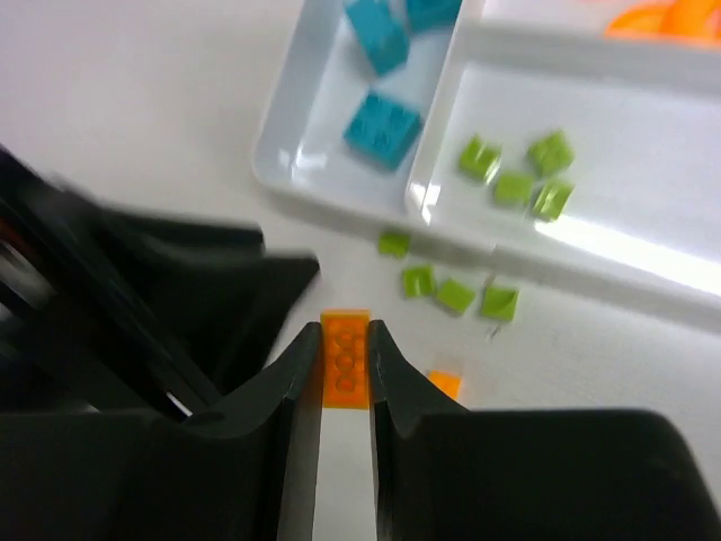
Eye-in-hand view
sensor-to-point (172, 370) distance:
13 cm
point (56, 392) z-depth:
12 cm
estimated 3D distance, point (674, 125) to point (172, 370):
24 cm
lens-to-point (674, 125) distance:
21 cm
point (367, 40) depth value:
23 cm
depth reading for point (500, 198):
22 cm
depth to point (584, 178):
22 cm
